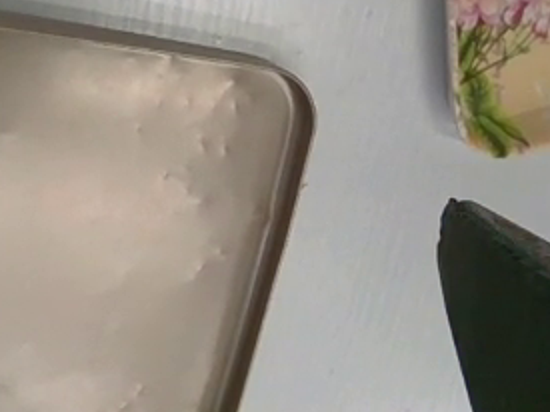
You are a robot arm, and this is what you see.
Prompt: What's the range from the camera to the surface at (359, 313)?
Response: 0.367 m

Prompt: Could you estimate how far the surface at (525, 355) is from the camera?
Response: 0.116 m

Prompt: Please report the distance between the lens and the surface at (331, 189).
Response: 0.338 m

